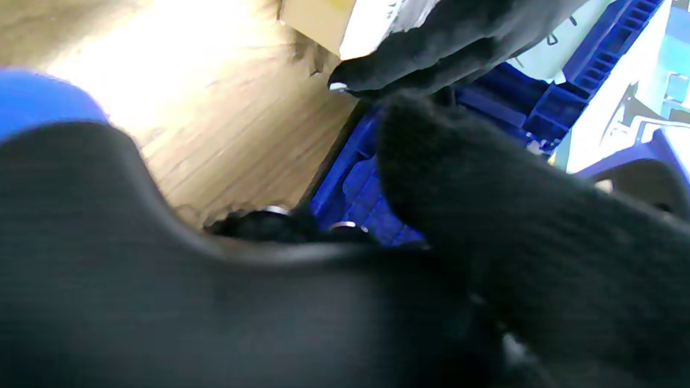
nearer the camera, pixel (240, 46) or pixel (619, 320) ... pixel (619, 320)
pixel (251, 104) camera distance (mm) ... 230
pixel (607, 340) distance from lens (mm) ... 55
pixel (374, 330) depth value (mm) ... 57
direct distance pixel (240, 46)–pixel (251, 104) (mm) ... 38
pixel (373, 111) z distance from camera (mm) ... 341
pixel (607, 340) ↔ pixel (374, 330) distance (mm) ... 29
